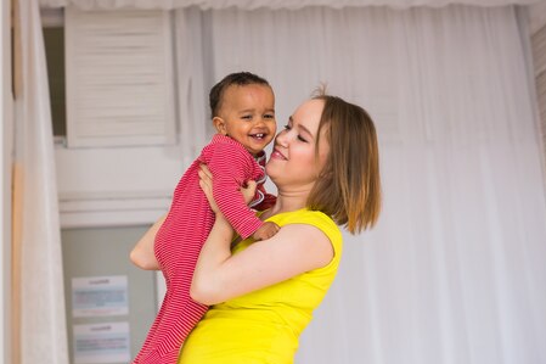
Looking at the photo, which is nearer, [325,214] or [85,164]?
[325,214]

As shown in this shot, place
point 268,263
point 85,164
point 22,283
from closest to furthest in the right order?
point 268,263
point 22,283
point 85,164

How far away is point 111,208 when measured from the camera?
430 centimetres

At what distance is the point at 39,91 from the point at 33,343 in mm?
934

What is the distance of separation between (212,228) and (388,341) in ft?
8.73

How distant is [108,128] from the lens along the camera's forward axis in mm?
4325

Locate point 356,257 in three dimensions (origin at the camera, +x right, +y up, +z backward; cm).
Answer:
(36, -32, -430)

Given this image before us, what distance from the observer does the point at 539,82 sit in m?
4.57

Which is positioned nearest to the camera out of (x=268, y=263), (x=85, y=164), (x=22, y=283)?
(x=268, y=263)

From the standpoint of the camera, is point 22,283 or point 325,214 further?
point 22,283

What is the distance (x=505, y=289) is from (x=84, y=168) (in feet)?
6.17

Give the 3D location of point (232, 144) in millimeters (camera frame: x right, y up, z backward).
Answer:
(-72, 68, -1833)

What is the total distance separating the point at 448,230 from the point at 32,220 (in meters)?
1.78

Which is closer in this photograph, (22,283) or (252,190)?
(252,190)

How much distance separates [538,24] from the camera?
4.55 meters

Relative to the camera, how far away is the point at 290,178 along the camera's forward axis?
173 centimetres

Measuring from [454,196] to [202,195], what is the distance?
9.26ft

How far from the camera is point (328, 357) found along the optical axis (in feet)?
13.7

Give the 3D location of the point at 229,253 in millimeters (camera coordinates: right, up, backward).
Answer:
(-69, -113, -1606)

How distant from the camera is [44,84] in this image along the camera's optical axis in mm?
3859

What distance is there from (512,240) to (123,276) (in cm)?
170

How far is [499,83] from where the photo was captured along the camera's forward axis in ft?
15.0

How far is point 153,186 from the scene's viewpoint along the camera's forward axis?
430 centimetres
